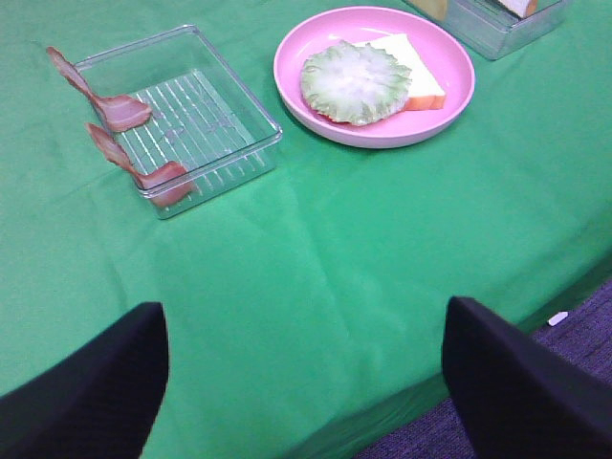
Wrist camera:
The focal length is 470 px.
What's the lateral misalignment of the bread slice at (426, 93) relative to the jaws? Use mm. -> right by 130
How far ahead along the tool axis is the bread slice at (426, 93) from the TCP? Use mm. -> 392
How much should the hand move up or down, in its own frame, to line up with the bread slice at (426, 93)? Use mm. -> up by 11
